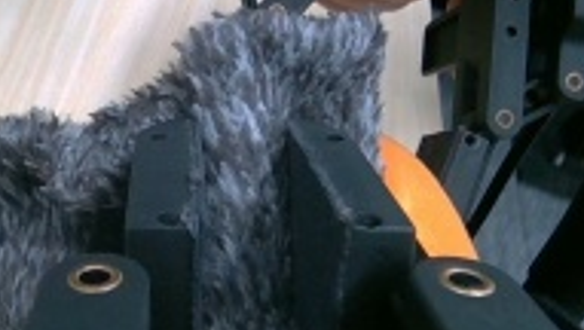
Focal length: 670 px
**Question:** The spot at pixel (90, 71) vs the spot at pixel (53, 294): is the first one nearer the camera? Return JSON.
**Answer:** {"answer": false}

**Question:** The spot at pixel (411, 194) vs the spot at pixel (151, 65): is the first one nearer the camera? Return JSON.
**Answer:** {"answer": true}

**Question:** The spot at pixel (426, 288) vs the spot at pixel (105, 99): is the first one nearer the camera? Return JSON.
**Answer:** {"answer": true}

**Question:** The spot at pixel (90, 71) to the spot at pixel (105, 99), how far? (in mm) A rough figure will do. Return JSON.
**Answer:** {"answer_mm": 19}

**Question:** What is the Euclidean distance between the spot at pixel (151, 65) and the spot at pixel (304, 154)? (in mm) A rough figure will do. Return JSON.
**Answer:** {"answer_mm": 239}

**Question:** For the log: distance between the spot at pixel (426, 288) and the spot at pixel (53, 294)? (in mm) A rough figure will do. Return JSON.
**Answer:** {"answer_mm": 38}

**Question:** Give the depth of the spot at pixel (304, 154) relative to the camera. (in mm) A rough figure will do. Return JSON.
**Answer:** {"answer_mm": 94}

